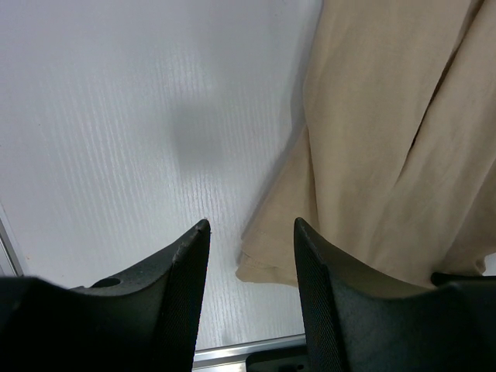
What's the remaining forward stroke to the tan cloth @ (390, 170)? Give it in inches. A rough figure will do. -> 3
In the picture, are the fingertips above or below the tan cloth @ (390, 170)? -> below
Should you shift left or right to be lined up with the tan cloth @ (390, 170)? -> right
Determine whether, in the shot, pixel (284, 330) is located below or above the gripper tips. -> below
